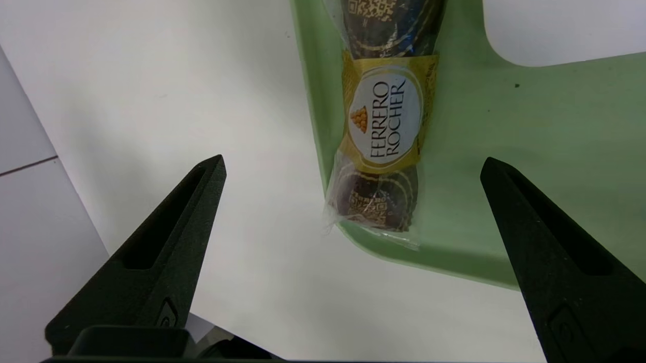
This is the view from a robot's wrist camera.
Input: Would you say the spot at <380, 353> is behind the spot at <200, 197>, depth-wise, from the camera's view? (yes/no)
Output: Yes.
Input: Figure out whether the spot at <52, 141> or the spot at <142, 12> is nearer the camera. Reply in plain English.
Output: Pretty sure it's the spot at <142, 12>.
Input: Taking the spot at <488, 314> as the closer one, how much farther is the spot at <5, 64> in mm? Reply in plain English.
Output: The spot at <5, 64> sits 213mm further back.
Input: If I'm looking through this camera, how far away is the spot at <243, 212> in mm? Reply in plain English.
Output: About 262mm from the camera.
